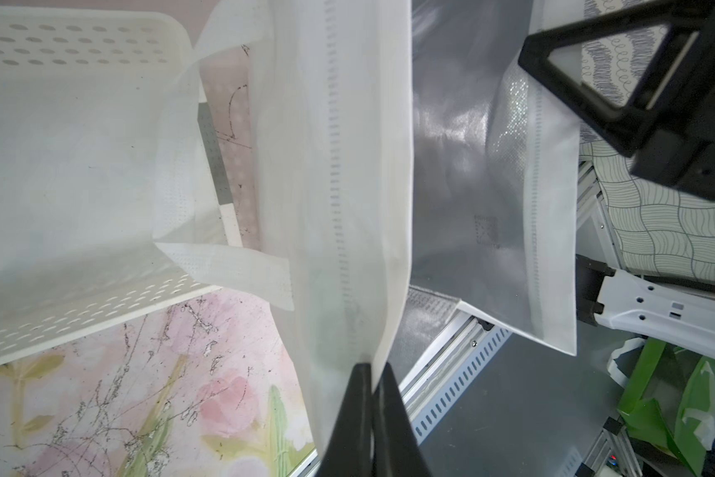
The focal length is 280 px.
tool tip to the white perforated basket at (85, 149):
34 centimeters
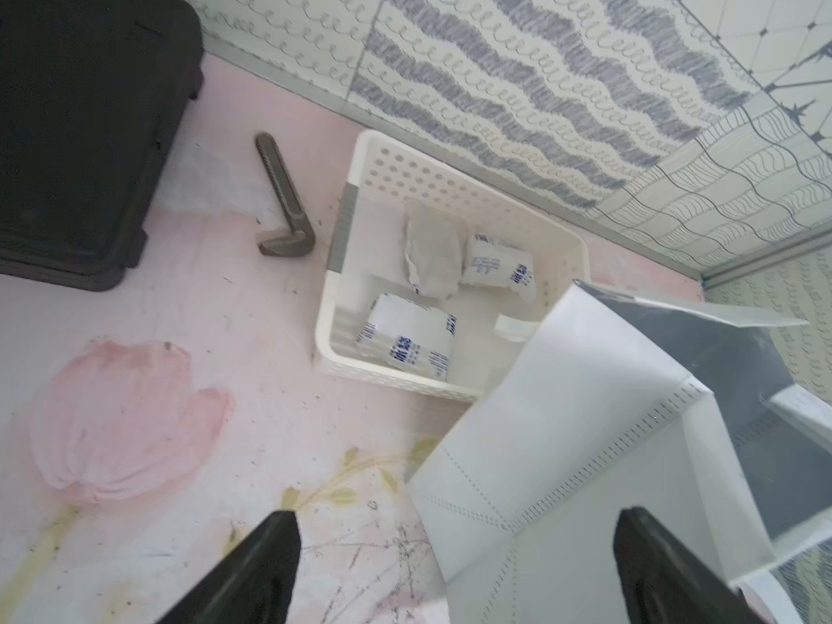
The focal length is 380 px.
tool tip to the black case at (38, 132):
34 centimeters
